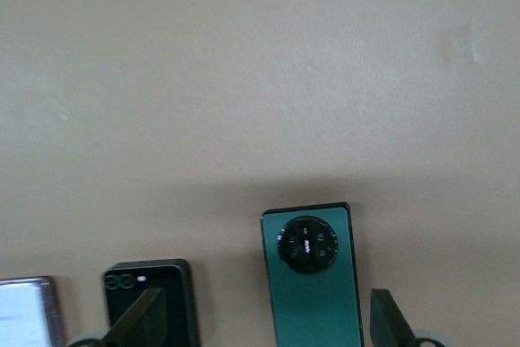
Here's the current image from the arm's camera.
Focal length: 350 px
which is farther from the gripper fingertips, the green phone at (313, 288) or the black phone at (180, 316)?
The black phone.
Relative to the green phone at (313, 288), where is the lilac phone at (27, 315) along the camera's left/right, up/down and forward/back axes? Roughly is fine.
242 mm to the left, 30 mm down, 18 mm forward.
